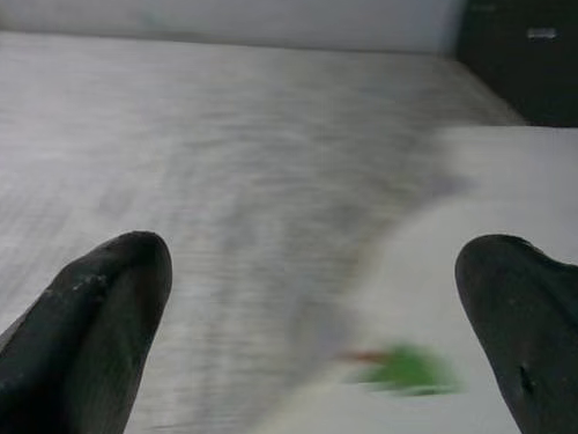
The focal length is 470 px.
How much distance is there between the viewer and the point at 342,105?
37.46 inches

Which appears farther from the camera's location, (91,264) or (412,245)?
(412,245)

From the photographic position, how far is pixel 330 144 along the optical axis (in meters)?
0.821

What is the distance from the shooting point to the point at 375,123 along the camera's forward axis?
896 mm

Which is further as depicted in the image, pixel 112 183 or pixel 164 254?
pixel 112 183

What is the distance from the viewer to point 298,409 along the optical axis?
25.2cm

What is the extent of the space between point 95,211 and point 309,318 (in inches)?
12.33

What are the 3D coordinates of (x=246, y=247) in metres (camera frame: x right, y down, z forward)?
(-0.050, 0.036, 0.557)

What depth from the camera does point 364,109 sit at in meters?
0.948

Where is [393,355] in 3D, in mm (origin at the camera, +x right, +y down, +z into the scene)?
(60, 79, 266)

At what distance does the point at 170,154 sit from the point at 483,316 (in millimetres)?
703

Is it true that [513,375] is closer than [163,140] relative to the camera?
Yes

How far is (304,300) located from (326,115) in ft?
1.665

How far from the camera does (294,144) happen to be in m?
0.811

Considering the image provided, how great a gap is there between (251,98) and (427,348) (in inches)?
30.13

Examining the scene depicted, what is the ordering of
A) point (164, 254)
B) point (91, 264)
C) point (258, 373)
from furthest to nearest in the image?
1. point (258, 373)
2. point (164, 254)
3. point (91, 264)

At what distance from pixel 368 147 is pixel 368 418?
632 millimetres

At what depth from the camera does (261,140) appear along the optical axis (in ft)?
2.665

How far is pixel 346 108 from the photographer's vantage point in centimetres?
94.2

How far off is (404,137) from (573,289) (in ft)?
2.700

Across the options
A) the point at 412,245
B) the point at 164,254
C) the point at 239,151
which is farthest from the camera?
the point at 239,151

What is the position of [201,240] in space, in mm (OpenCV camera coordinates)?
(-105, 28, 563)

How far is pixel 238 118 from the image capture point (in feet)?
2.864
